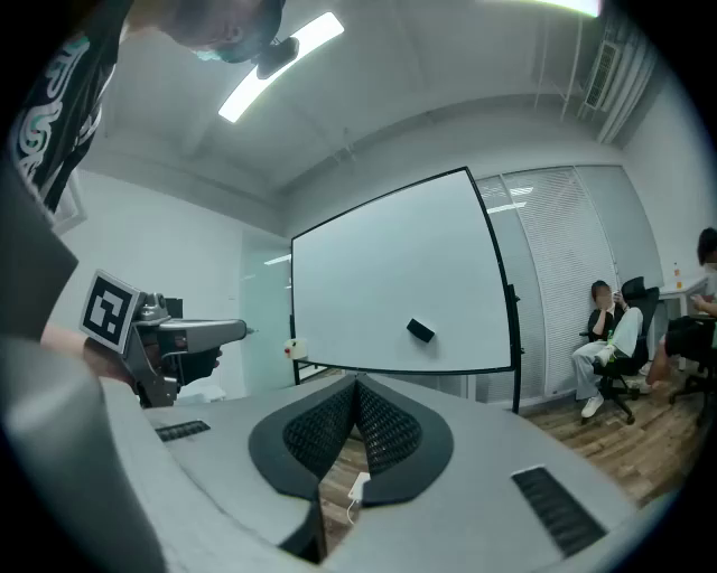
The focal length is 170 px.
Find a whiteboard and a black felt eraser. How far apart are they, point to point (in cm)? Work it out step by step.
Whiteboard: pixel (417, 253), depth ≈ 72.1 cm
Black felt eraser: pixel (417, 329), depth ≈ 65.9 cm
Difference across the image ≈ 32.3 cm
Depth difference = 72.1 - 65.9 = 6.2 cm
Distance = √(difference across the image² + depth difference²) = √(32.3² + 6.2²) = 32.9 cm
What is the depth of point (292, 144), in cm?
192.7
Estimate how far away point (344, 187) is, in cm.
225.6
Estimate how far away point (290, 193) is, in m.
2.836
